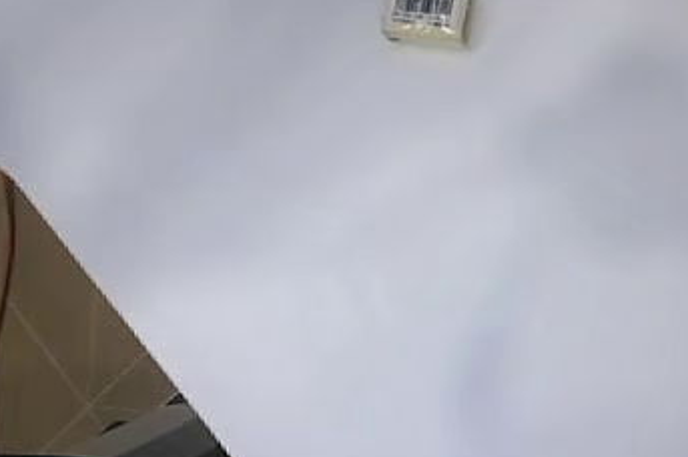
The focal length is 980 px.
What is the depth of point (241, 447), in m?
0.39
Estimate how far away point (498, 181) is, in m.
0.38
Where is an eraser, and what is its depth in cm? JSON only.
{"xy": [430, 7], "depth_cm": 37.7}
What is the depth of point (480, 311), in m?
0.37
